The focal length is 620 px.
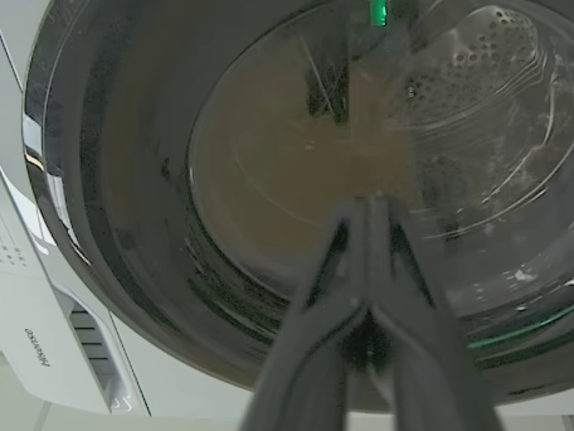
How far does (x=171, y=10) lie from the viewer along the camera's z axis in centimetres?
31.9

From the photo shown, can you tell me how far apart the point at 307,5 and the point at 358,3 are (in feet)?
0.109

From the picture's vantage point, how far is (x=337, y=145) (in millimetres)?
453

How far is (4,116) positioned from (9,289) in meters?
0.180

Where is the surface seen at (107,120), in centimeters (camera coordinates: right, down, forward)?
(-10.2, -5.5, 37.0)

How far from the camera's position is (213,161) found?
16.76 inches

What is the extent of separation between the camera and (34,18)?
0.393 m

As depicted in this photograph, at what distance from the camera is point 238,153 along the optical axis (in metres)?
0.435

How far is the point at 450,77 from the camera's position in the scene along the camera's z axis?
0.410 meters

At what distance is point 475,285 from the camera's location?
0.525 meters

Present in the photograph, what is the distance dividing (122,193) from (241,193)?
0.285ft

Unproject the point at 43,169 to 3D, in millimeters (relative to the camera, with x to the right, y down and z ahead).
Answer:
(-147, -29, 395)

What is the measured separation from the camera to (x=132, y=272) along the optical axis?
0.453m

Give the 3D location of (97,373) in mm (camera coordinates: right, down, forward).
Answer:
(-180, 151, 631)

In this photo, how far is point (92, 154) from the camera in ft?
1.265
